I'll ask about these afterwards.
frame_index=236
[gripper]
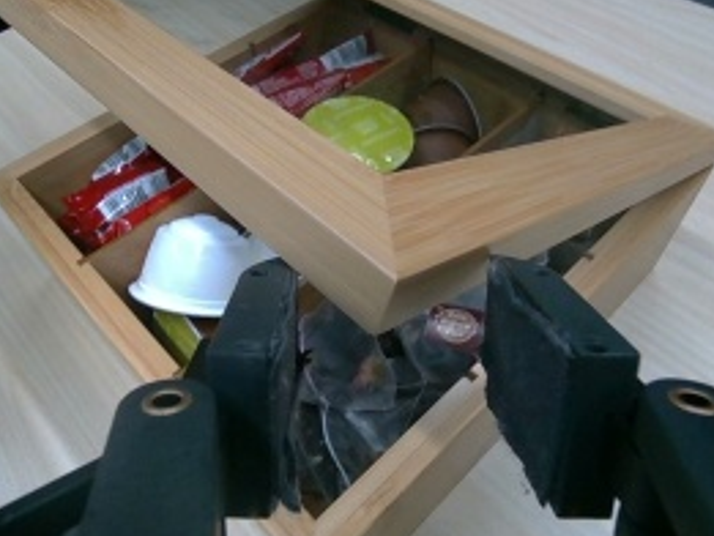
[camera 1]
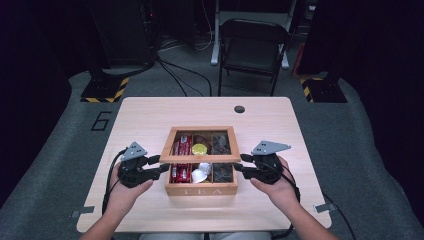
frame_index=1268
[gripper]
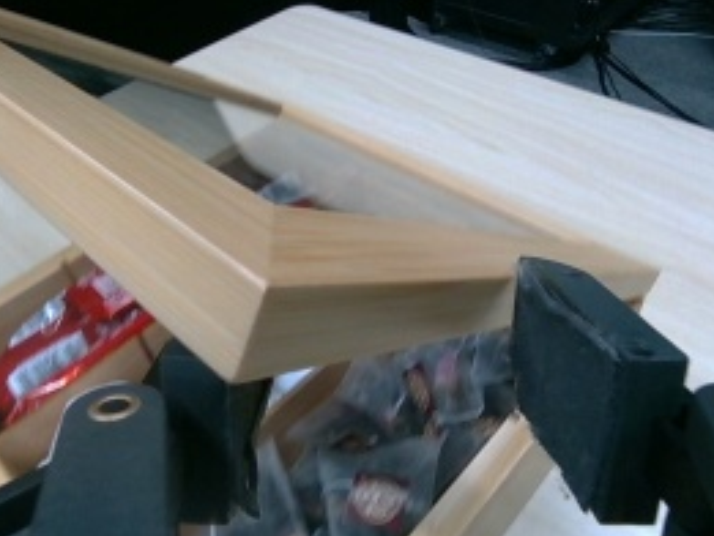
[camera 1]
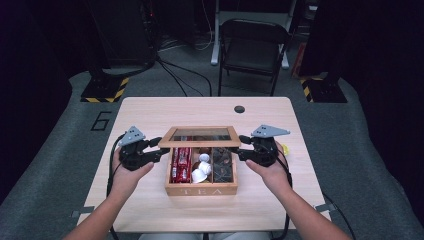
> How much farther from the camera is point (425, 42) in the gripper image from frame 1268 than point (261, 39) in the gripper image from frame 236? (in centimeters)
27.8 cm
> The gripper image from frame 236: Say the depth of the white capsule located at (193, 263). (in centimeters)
22.9 cm
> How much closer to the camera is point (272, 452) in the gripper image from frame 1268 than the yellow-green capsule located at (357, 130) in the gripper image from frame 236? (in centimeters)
5.4 cm
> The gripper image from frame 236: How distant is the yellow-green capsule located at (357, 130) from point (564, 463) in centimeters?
21.9 cm
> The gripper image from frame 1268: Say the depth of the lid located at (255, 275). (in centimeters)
6.8 cm
